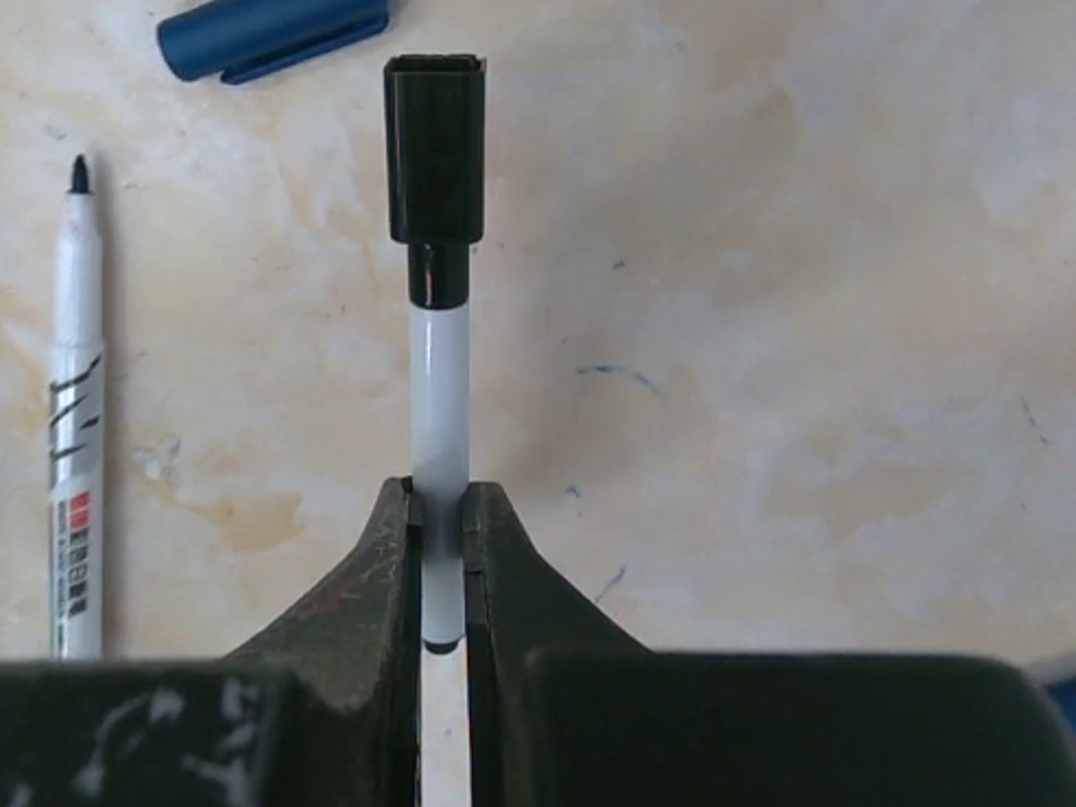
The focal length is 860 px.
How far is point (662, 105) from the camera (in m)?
0.156
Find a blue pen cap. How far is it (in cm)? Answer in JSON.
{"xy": [326, 5], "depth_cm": 14.2}
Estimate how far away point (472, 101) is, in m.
0.108
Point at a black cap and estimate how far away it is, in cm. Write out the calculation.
Pixel: (431, 88)
Endpoints: (434, 55), (434, 308)
Apparent span = 308 - 55 = 253 px
Physical span ~ 3.4 cm
Distance from the camera = focal length * physical span / apparent span = 860 * 3.4 / 253 = 11.6 cm
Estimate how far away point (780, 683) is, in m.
0.034
